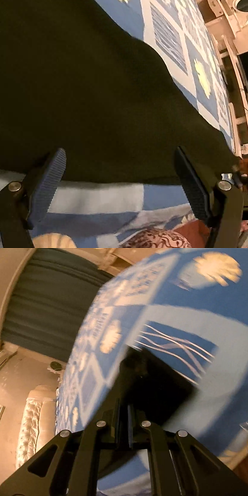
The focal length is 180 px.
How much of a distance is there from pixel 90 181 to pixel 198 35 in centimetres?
79.9

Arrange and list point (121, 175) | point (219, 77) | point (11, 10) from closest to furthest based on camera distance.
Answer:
1. point (11, 10)
2. point (121, 175)
3. point (219, 77)

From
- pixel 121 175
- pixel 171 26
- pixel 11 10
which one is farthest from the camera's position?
pixel 171 26

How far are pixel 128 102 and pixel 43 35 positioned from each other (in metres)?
0.118

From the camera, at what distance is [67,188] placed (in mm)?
147

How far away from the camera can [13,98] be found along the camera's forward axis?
117 mm

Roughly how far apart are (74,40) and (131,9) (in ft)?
0.640

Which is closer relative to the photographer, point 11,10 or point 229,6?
point 11,10

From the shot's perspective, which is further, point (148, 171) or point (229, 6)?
point (229, 6)

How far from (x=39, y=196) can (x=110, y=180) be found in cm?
11.0

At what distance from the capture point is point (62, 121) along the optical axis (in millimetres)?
147

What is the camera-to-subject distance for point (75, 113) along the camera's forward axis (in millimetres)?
157

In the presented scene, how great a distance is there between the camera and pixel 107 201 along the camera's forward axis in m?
0.178

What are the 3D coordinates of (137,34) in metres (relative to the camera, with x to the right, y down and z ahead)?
(0.023, -0.152, 0.287)

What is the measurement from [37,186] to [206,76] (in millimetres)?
650

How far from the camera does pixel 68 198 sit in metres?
0.145

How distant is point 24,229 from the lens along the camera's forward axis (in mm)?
52

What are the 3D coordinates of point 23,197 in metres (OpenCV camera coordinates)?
(-0.044, 0.035, 0.069)

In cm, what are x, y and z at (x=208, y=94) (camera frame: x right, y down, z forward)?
(28.5, -9.3, 56.3)

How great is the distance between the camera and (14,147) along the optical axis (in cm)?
11.3

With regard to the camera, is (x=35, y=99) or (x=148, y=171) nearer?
(x=35, y=99)

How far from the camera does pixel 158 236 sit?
25.1 cm
